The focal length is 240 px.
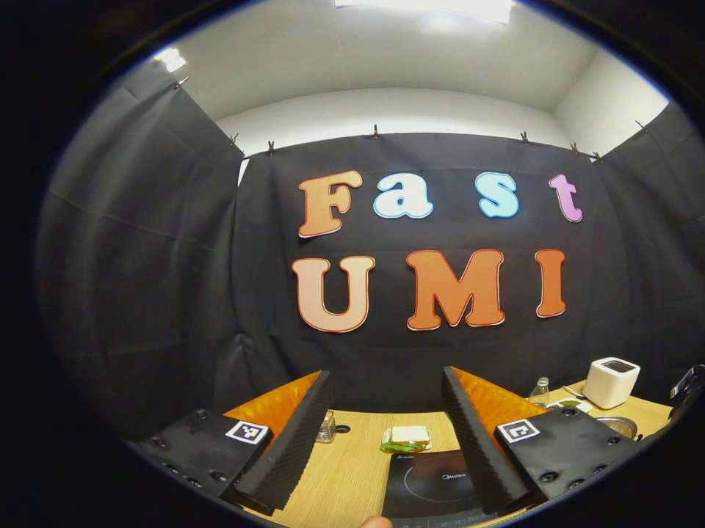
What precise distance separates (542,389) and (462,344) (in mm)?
365

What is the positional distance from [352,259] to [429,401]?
66.4cm

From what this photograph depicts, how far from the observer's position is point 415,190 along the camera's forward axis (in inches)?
34.65

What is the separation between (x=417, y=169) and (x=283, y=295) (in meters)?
0.810

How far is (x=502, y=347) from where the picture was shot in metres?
0.661

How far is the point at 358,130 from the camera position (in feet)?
3.636

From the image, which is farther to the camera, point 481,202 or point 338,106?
point 338,106

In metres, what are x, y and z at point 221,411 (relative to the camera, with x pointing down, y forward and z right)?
(0.582, 0.579, -0.493)

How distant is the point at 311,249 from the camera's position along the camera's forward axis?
911mm

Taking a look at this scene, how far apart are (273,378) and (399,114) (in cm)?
196.4

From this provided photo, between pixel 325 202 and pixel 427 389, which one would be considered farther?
pixel 325 202

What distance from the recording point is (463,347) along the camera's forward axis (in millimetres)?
693

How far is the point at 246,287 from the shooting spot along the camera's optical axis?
35.80 inches

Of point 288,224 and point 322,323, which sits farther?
point 288,224

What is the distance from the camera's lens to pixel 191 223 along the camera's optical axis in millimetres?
700

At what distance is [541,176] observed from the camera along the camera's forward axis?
0.758m

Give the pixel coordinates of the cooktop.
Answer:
[429,484]

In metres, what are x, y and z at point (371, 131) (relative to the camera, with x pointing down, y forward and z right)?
(-0.809, 1.077, 0.077)
